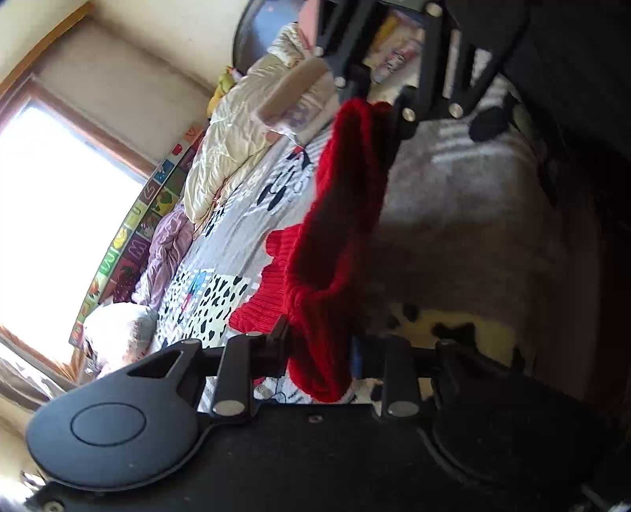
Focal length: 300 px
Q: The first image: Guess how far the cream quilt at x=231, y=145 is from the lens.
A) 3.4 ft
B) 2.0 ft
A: A
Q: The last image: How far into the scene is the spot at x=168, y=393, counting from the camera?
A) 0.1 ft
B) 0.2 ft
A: B
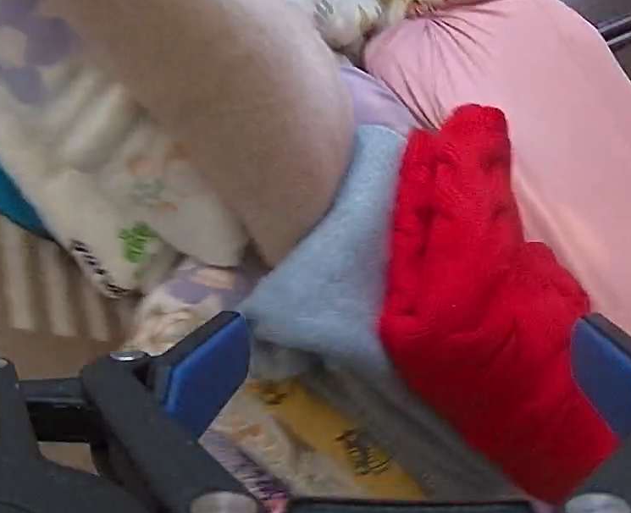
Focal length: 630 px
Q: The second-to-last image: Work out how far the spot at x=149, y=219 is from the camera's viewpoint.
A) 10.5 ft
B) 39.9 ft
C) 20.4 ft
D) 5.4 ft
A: D
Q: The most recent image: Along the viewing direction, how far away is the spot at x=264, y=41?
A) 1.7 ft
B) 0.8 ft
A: B
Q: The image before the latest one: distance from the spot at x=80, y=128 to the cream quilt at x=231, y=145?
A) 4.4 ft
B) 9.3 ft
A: A
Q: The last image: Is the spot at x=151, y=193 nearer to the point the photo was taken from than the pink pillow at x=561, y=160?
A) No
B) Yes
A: B
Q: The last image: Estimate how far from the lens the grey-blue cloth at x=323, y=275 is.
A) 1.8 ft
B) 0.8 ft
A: B
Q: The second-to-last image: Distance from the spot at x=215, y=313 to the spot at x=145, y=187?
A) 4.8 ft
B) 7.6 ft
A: A
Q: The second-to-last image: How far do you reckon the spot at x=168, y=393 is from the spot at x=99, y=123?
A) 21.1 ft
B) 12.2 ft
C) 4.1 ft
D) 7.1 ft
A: D
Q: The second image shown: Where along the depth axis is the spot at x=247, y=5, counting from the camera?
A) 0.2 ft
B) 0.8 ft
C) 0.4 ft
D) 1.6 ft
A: B
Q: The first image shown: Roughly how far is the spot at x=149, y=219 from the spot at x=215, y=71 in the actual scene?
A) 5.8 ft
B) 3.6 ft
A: B
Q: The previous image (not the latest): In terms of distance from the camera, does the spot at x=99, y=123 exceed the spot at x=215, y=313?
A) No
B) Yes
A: B
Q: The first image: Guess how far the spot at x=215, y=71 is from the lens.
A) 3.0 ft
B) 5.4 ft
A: B
